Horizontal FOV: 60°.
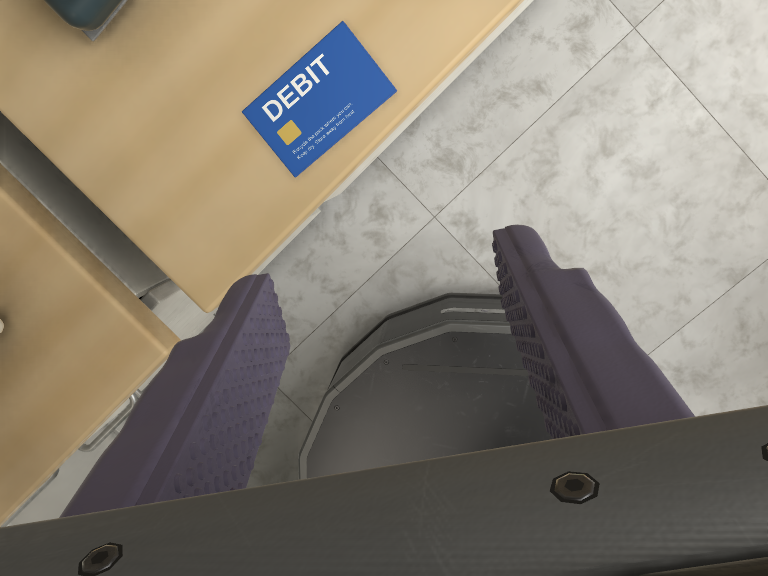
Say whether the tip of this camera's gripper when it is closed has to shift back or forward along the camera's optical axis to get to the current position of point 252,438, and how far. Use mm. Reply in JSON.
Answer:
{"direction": "back", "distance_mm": 43}

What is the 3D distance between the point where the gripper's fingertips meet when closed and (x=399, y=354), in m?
0.831

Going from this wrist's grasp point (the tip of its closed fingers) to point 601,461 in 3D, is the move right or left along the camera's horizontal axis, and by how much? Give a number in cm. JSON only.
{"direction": "right", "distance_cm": 2.2}

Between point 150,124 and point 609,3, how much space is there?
924 mm

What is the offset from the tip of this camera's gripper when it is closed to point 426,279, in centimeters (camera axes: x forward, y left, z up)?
(104.9, -7.8, 1.7)

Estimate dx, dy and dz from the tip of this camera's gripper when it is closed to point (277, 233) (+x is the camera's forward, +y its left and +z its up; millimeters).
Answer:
(257, 72, 37)

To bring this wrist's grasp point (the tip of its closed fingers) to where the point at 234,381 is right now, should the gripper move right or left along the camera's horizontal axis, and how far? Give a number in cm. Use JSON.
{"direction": "left", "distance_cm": 3.3}

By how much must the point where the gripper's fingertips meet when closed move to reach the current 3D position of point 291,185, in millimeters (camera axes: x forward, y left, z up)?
(248, 62, 68)

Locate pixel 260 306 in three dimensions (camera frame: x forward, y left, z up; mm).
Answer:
(167, 31, -5)

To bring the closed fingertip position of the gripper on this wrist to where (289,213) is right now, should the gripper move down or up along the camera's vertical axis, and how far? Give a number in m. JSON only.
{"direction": "up", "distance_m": 0.050}

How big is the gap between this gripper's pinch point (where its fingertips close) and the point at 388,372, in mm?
843

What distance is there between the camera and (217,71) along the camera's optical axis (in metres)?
0.423

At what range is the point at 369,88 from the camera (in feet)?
1.357

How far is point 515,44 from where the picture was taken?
1128 mm

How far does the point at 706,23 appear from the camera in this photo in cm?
109.1

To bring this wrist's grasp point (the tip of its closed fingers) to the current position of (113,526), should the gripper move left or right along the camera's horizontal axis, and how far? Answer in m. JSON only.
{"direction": "left", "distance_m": 0.032}

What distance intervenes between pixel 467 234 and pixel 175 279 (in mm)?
813

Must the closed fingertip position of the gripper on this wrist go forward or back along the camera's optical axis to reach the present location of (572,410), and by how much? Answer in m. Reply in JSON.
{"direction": "back", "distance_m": 0.088}

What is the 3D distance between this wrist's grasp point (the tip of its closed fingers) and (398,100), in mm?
258

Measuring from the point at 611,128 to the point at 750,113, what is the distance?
0.227 m
